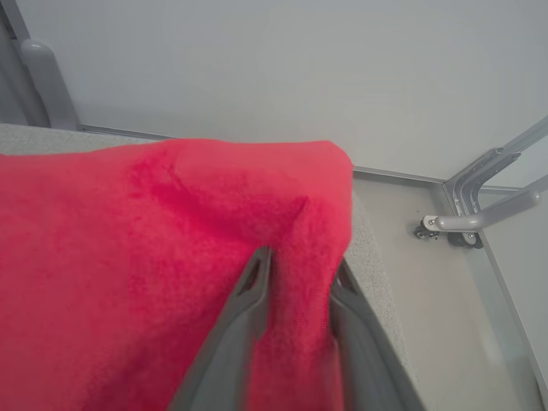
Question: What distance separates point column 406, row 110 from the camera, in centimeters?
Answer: Approx. 53.4 centimeters.

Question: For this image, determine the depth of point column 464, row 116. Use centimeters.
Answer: Approx. 54.1 centimeters.

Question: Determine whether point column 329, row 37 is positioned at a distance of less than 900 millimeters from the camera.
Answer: Yes.

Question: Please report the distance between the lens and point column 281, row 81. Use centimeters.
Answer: Approx. 48.7 centimeters.

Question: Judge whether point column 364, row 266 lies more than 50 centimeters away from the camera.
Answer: No.

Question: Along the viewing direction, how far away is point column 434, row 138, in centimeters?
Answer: Approx. 59.4 centimeters.

